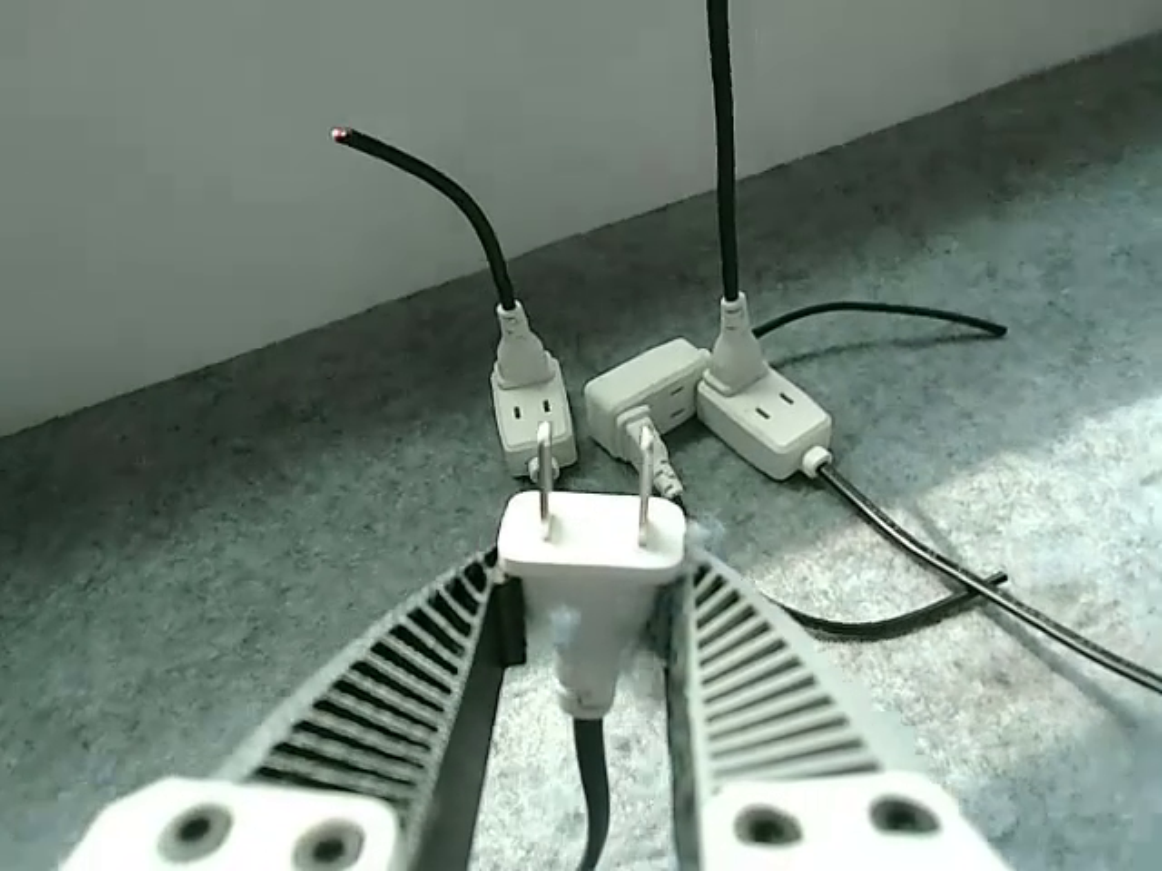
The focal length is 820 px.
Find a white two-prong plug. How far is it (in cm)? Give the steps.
Location: (590, 554)
Edges: (533, 613), (682, 548)
Size in the image = √((682 − 533)² + (613 − 548)²) = 163 px
Actual size ≈ 2.4 cm
Depth = focal length × actual size ÷ size in the image = 820 × 2.4 ÷ 163 = 12.1 cm
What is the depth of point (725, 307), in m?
0.292
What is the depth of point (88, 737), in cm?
26.8
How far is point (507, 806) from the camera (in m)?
0.235
